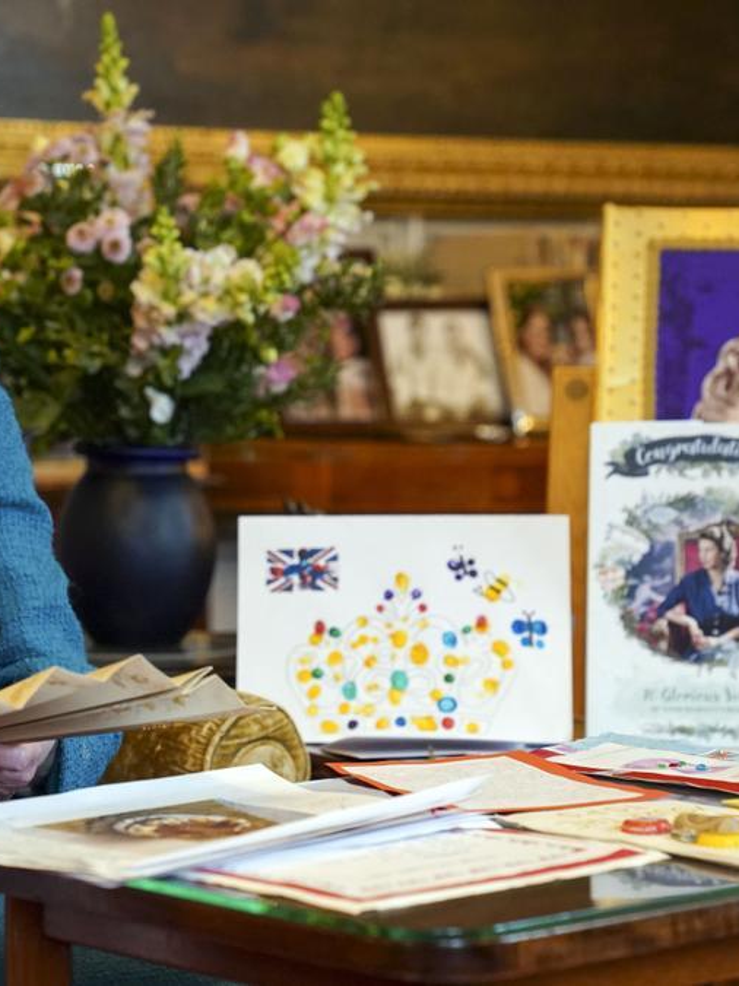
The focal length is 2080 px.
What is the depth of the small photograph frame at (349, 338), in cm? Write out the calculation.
Endpoints: (349, 249), (361, 426)
Real span ≈ 36.7 cm
Apparent span = √((361 − 349)² + (426 − 249)²) = 177 px
Depth = focal length × real span ÷ apparent span = 2080 × 36.7 ÷ 177 = 431.3 cm
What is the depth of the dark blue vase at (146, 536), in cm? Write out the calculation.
Endpoints: (135, 446), (135, 652)
Real span ≈ 26.0 cm
Apparent span = 652 − 446 = 206 px
Depth = focal length × real span ÷ apparent span = 2080 × 26.0 ÷ 206 = 262.5 cm
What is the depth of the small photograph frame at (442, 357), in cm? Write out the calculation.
Endpoints: (381, 364), (499, 364)
Real span ≈ 24.6 cm
Apparent span = 499 − 381 = 118 px
Depth = focal length × real span ÷ apparent span = 2080 × 24.6 ÷ 118 = 433.6 cm
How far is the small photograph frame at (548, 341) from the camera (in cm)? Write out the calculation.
Endpoints: (536, 268), (546, 429)
Real span ≈ 34.3 cm
Apparent span = √((546 − 536)² + (429 − 268)²) = 161 px
Depth = focal length × real span ÷ apparent span = 2080 × 34.3 ÷ 161 = 443.1 cm
